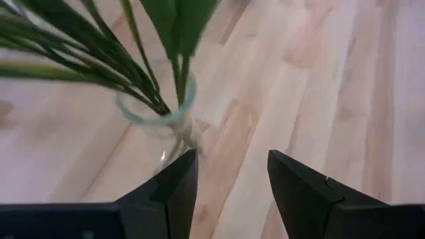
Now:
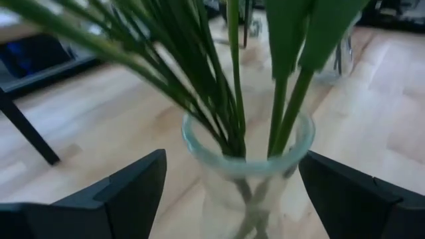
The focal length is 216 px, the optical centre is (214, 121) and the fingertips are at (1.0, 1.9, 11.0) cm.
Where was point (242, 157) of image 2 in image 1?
[168, 113]
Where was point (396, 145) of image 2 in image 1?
[288, 57]
